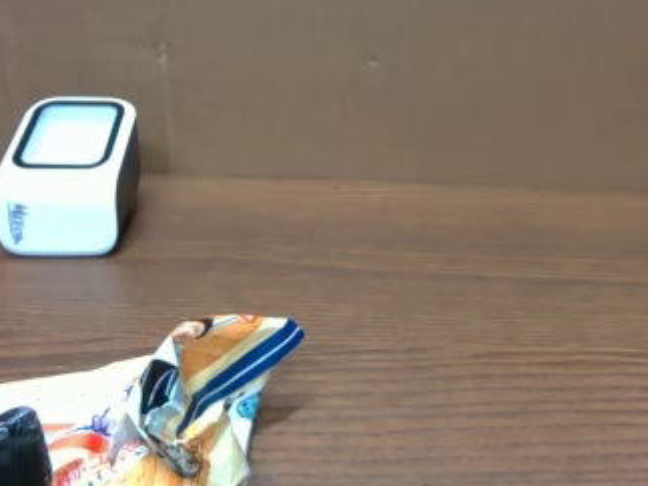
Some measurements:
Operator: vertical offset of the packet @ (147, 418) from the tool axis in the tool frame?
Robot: down: 12.5 cm
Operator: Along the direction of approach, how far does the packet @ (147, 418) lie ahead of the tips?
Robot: 14.0 cm
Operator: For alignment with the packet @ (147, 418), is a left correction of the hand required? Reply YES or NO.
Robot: YES
